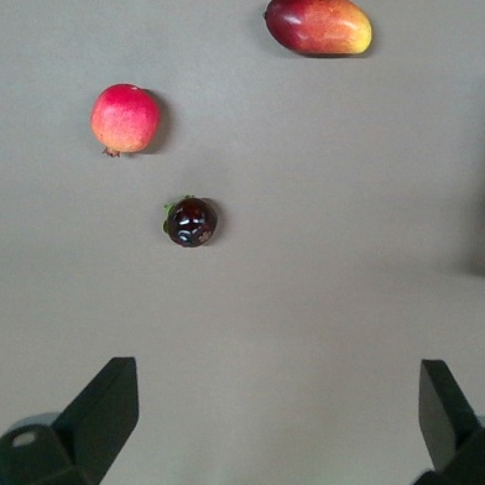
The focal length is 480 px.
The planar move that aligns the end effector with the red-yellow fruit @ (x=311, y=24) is 1 centimeter right and 22 centimeters up.
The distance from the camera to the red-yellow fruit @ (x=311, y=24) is 52 centimeters.
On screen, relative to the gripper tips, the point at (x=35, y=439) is lower.
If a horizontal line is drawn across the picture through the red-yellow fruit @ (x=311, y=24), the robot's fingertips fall below it.
